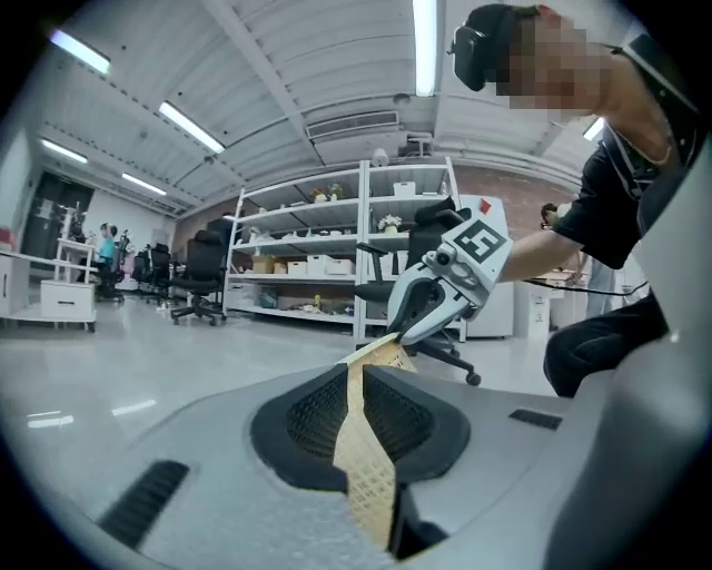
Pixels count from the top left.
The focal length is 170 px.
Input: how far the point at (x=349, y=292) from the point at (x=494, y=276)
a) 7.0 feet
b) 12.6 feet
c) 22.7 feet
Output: a
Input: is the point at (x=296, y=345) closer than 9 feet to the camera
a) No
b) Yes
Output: b
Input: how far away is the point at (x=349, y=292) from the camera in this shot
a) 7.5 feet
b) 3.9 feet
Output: a
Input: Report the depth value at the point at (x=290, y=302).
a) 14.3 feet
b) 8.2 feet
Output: b
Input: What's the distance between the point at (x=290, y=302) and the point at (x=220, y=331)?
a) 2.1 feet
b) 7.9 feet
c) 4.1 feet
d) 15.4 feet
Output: c
